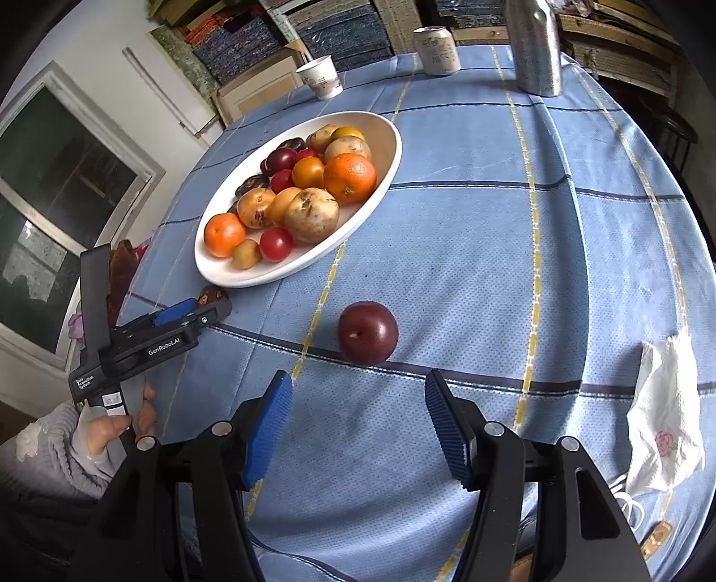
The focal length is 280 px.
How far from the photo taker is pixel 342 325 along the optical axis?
163 mm

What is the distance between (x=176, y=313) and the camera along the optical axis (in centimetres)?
25.8

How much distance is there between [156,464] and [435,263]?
0.639ft

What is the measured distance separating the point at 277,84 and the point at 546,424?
1.560m

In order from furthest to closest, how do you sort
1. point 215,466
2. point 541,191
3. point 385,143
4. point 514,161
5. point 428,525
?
point 385,143 → point 514,161 → point 541,191 → point 428,525 → point 215,466

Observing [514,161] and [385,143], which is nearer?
[514,161]

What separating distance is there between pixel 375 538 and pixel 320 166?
0.307 metres

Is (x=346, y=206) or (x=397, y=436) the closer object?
(x=397, y=436)

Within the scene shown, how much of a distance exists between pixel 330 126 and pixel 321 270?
0.589 ft

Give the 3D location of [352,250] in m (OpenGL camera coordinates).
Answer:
(-0.006, 0.045, -0.227)

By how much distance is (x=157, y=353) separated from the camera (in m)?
0.163

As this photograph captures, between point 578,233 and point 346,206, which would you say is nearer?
point 578,233

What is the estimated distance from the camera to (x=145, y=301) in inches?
14.66

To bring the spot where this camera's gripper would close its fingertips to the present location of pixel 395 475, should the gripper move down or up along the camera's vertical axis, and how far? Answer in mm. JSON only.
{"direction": "down", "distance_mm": 66}

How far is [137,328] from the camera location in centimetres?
20.7

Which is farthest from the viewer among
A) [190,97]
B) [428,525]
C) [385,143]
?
[190,97]

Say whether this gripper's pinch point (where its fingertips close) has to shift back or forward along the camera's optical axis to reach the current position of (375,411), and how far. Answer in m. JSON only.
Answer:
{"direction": "forward", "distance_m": 0.036}

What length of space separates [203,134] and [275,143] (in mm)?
1410

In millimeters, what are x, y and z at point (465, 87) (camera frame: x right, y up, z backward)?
(153, 318, -286)

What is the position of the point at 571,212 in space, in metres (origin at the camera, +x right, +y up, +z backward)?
(0.158, 0.070, -0.153)

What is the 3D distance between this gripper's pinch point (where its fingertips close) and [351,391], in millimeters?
54

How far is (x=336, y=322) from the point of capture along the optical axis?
0.673ft

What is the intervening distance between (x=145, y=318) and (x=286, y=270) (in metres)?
0.182

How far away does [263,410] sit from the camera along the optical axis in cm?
8.9

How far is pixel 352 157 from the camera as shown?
20.4 cm

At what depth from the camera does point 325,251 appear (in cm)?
20.1

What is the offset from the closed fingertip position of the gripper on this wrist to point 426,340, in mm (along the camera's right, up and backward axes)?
(41, 15, -41)
